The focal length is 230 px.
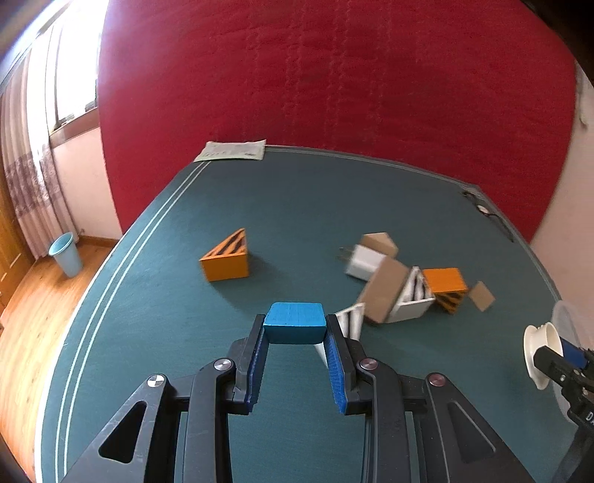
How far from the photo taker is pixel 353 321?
0.494 ft

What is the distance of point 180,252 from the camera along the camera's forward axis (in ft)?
0.736

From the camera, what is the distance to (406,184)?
409mm

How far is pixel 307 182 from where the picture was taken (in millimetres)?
362

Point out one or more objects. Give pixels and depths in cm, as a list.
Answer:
- tabletop [297, 207]: 30.1 cm

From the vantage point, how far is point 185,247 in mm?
231

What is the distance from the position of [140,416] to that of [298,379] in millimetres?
117

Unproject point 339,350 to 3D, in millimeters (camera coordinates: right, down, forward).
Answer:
(16, 34, 81)

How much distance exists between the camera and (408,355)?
0.160 meters

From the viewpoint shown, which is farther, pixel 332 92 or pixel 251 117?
pixel 251 117

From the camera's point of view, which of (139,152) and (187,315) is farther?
(139,152)

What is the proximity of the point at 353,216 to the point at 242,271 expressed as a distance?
172 millimetres

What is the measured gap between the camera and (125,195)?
23.84 inches

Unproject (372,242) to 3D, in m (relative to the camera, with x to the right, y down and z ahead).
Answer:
(0.075, -0.018, 0.220)

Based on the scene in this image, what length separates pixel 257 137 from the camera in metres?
0.503

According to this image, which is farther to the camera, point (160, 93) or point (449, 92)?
point (160, 93)

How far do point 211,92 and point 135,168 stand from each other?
34.6cm

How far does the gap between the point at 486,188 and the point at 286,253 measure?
70.1 cm
